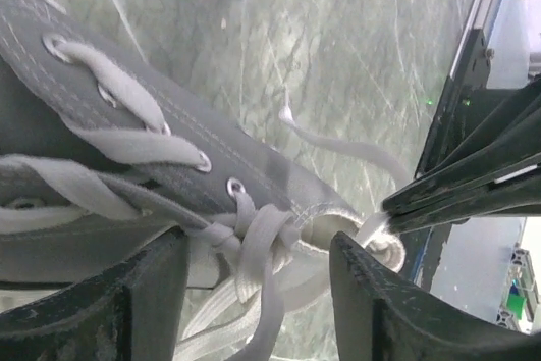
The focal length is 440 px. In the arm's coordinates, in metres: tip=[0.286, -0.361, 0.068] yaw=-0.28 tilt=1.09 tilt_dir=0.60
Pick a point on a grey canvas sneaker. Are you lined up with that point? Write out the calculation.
Grey canvas sneaker: pixel (38, 152)
Spot straight below the gripper: (258, 236)
Offset right in the image ~ -0.063 m
Offset up in the image ~ 0.031 m
Image right, in the arm's axes = (cos(yaw), sin(yaw)) = (cos(-0.28), sin(-0.28)) = (0.961, -0.276)
Image up, in the arm's axes = (-sin(yaw), cos(yaw)) = (0.276, 0.961)
Move = offset right * image right + offset up * image up = -0.063 * (0.961, -0.276) + 0.031 * (0.276, 0.961) = (-0.052, 0.047) m
New position = tip + move = (0.286, -0.361) + (-0.052, 0.047) = (0.234, -0.314) m
Length of the move = sqrt((-0.052)**2 + 0.047**2) = 0.070 m
Lined up (within 0.02 m)? 0.070 >= 0.02, so no
